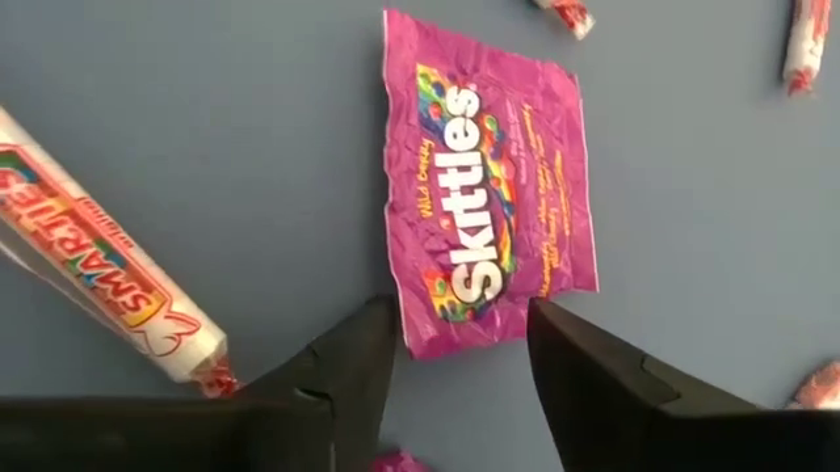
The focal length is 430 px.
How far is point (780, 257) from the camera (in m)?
0.190
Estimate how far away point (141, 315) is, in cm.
7.4
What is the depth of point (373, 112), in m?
0.107
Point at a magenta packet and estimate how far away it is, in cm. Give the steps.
Location: (488, 220)
Edge pixels: (473, 40), (499, 340)
Apparent size = sqrt((499 - 473)^2 + (340 - 40)^2) = 301 px
True size ≈ 8.2 cm
Depth = focal length * true size / apparent size = 430 * 8.2 / 301 = 11.7 cm
